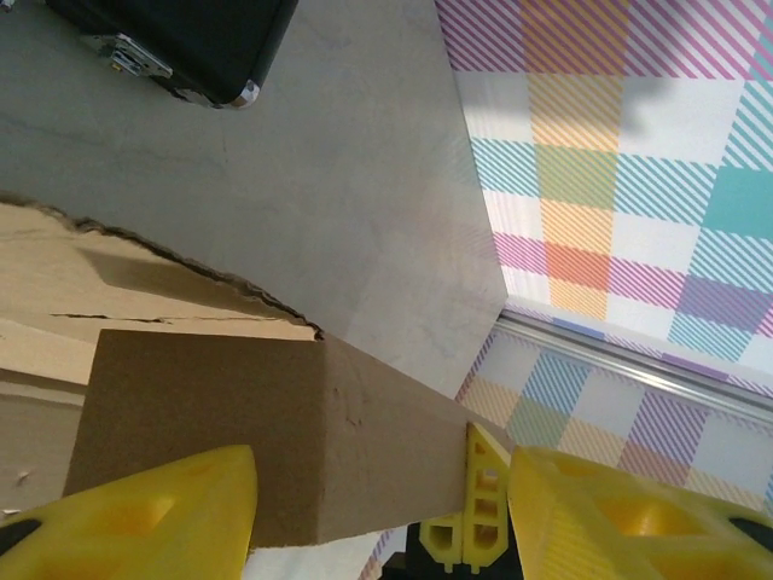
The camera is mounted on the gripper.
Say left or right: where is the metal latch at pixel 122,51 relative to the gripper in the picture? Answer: left
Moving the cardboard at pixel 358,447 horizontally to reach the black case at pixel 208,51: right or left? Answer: left
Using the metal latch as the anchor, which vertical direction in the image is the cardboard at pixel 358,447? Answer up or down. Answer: down
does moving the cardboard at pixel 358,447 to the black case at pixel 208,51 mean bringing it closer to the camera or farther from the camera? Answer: farther
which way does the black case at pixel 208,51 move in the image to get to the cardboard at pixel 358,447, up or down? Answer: down
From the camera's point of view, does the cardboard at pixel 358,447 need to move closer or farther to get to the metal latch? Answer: farther
